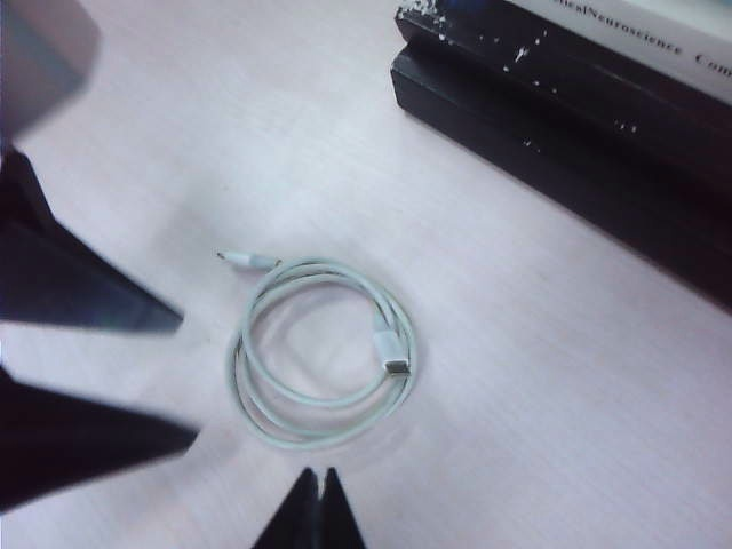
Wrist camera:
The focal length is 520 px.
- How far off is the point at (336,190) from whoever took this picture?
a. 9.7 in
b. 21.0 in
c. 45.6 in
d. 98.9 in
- a
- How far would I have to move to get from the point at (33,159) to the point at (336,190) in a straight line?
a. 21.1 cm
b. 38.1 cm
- a
